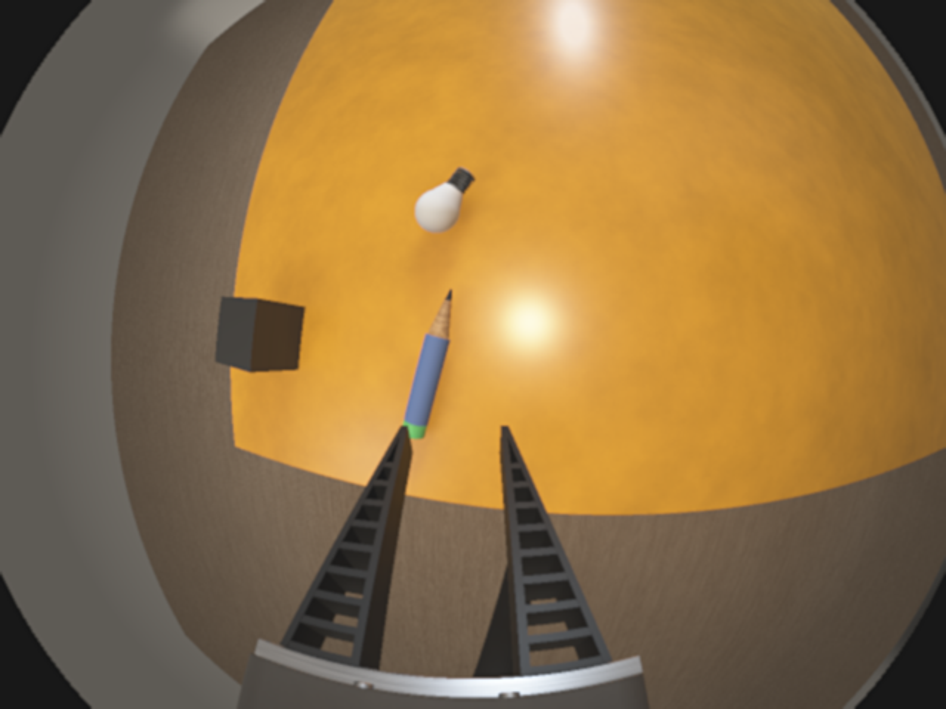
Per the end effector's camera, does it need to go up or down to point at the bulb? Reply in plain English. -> Aiming the end effector at the bulb requires, in the camera image, a move up.
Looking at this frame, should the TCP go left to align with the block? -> Yes.
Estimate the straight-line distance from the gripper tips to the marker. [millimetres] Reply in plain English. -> The gap between the jaw tips and the marker is about 81 millimetres.
